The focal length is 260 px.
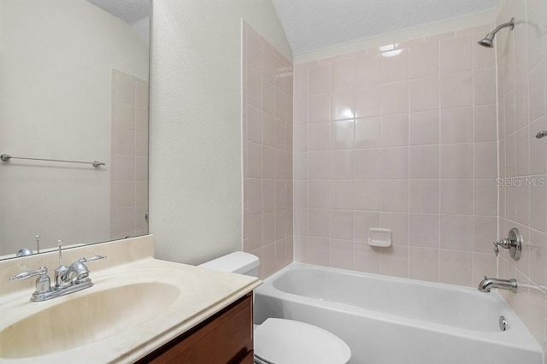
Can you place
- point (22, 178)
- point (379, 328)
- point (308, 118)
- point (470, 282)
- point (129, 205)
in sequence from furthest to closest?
point (308, 118) → point (470, 282) → point (379, 328) → point (129, 205) → point (22, 178)

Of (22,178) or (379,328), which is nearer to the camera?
(22,178)

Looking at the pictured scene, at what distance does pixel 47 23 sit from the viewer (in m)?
0.85

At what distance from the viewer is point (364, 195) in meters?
2.12

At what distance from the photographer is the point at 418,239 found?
1959 millimetres

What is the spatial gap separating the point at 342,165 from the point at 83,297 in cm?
189

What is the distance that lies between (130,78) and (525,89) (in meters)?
1.83

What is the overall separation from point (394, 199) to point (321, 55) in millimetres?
1348

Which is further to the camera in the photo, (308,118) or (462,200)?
(308,118)

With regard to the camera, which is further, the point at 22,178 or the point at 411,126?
the point at 411,126

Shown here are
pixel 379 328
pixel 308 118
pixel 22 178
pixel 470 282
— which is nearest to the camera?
pixel 22 178

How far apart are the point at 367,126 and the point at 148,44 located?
1621 mm

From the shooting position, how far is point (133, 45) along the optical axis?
1.09 metres

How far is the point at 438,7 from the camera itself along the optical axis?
5.99 ft

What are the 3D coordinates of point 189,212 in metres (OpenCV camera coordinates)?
(-0.42, 0.15, 1.32)

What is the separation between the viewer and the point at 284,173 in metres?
2.22

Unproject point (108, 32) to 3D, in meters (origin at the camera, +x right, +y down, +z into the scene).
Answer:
(-0.64, -0.58, 1.02)

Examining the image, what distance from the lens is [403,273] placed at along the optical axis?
6.57 ft

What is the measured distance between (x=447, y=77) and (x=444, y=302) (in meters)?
1.58

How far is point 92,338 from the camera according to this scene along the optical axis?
2.45 feet

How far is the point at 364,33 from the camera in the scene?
2.08 meters

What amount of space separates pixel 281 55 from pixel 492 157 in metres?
1.71

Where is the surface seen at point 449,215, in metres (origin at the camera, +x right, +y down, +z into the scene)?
(1.25, 0.24, 1.87)
